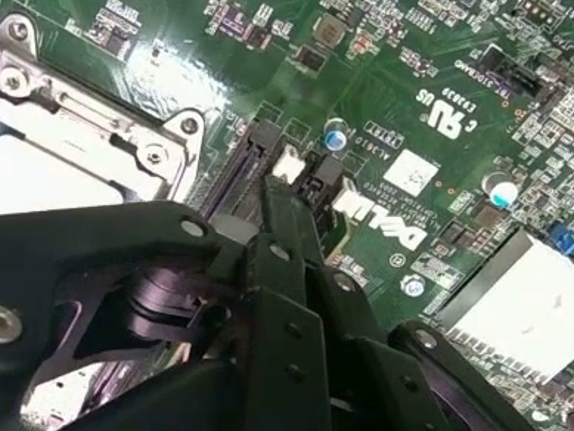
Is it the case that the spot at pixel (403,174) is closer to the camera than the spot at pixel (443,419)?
no
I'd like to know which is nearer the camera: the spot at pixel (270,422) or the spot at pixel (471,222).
the spot at pixel (270,422)
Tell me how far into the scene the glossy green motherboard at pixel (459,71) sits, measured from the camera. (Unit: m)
0.172 m
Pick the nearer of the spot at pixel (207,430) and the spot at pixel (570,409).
the spot at pixel (207,430)
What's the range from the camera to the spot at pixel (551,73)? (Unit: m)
0.173 m
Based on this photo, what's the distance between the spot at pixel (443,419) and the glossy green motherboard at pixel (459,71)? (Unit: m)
0.109 m
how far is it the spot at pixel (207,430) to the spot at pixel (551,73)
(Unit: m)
0.146 m
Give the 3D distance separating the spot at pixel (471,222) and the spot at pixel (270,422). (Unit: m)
0.138 m
